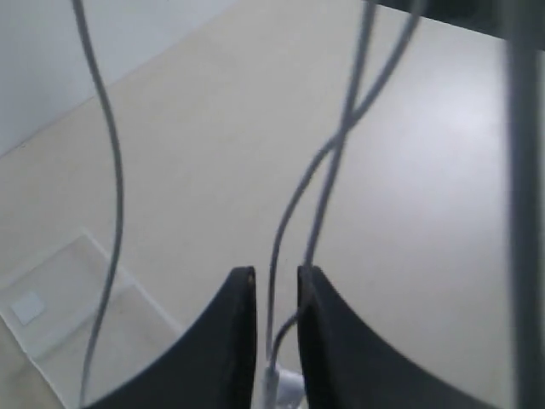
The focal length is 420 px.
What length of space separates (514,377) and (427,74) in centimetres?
47.7

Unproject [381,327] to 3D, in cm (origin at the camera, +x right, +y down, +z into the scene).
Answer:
(10.7, 13.9, 41.2)

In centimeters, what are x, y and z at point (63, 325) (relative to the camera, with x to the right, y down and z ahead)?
(-20.1, 13.6, 41.0)

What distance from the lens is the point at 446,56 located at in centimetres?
73.3

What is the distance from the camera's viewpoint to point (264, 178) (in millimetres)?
541

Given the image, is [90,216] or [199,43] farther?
[199,43]

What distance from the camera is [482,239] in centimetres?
48.0

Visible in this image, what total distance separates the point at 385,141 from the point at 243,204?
225 mm

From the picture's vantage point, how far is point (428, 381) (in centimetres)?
6.5

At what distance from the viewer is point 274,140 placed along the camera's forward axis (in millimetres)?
590

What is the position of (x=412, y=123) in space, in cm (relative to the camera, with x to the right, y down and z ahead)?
(20.7, -8.9, 61.5)

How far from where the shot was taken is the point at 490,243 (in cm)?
47.8

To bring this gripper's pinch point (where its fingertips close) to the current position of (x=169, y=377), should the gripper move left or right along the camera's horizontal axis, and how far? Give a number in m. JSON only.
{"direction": "left", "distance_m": 0.018}

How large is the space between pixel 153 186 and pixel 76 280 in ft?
0.472

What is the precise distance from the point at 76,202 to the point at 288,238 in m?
0.262

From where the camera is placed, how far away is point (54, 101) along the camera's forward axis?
598mm

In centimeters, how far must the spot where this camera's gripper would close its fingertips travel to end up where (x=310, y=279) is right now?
1.9

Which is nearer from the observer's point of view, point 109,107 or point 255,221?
point 255,221

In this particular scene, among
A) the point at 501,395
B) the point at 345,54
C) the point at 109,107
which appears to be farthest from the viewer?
the point at 345,54

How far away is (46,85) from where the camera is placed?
577 millimetres

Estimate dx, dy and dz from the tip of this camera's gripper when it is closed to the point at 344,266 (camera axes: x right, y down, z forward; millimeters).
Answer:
(78, 56, 337)

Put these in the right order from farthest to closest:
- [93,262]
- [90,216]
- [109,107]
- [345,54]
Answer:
[345,54], [109,107], [90,216], [93,262]

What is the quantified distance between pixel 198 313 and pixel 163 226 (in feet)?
0.394

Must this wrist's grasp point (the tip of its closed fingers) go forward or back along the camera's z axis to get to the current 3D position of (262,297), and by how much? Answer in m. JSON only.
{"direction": "forward", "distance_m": 0.311}

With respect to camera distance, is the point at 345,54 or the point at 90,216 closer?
the point at 90,216

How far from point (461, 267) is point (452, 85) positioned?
0.343 m

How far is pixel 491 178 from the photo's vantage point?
543 mm
